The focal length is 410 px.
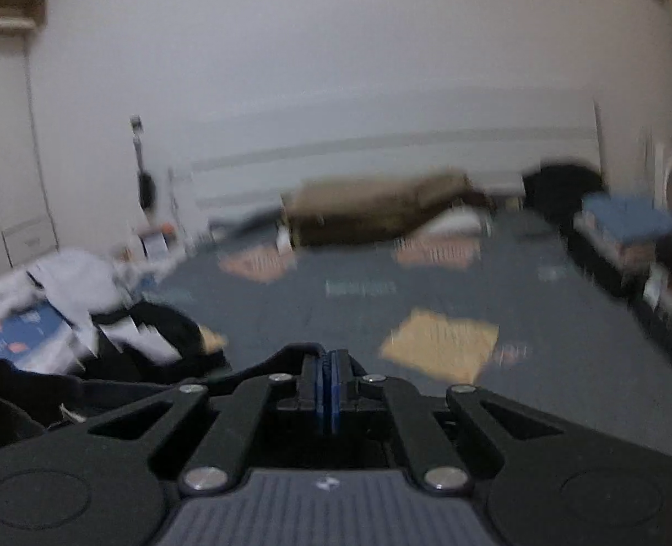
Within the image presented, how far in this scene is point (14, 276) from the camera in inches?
34.91

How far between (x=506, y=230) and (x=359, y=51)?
850mm

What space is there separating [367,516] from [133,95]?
6.621ft

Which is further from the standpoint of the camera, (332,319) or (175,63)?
(175,63)

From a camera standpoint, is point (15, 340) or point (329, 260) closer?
point (15, 340)

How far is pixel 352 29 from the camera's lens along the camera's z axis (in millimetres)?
1356

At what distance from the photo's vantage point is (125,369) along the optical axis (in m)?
0.561

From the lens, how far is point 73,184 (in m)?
1.833

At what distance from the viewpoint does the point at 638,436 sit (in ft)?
1.309

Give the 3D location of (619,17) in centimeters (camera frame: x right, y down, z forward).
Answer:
(115.8, -101.1, 110.2)

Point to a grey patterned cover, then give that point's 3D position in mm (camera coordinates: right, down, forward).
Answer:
(385, 288), at (119, 38, 971)

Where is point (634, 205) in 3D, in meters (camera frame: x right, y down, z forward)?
(0.729, -0.157, 0.791)

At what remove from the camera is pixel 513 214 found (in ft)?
4.380

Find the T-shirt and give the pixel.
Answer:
(17,398)

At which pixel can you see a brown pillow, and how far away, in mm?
[380,206], 1217 mm

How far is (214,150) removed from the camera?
157.3cm

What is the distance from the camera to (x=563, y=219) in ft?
3.735

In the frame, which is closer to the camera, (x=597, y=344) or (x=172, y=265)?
(x=597, y=344)

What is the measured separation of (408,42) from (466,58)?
22.5 centimetres

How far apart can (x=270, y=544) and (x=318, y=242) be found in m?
1.226
